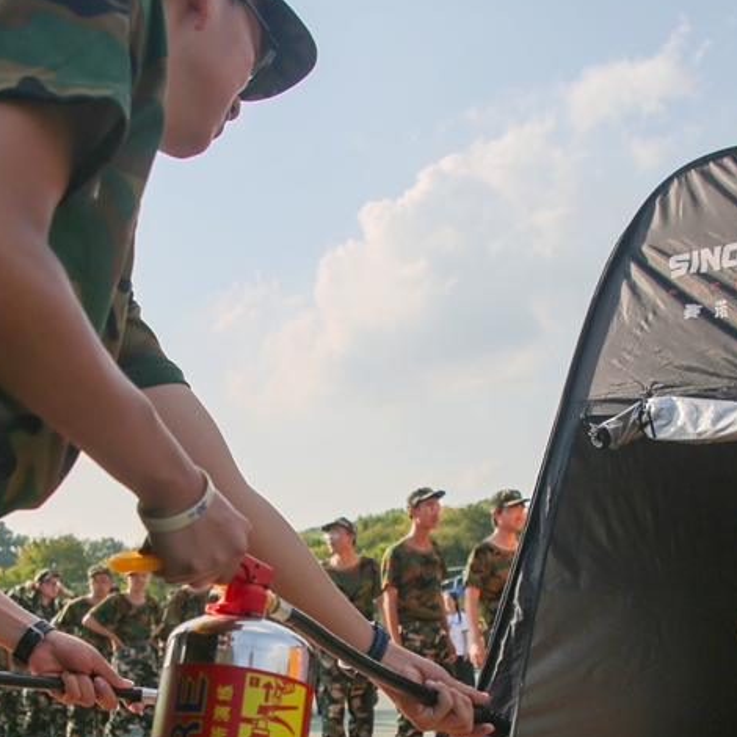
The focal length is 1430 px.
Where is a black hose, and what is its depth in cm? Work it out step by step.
Position in the image: (364, 660)
Edge pixels: (264, 609), (502, 731)
Span in pixels = sqrt((502 - 264)^2 + (731 - 609)^2) = 267 px
Real span ≈ 28.8 cm
Depth = focal length * real span / span in pixels = 1430 * 28.8 / 267 = 154.2 cm
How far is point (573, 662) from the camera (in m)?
3.037
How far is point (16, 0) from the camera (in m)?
1.240
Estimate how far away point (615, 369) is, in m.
2.947
